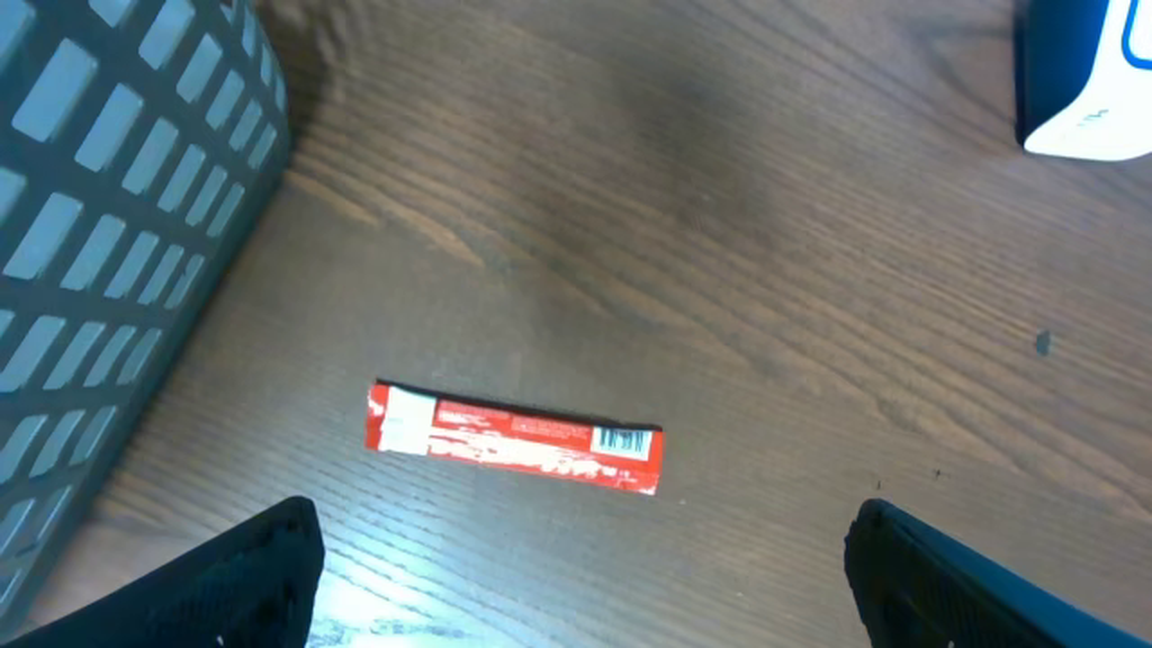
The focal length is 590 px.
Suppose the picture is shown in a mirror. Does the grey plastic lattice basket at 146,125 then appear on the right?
Yes.
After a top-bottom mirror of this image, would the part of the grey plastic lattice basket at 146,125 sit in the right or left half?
Left.
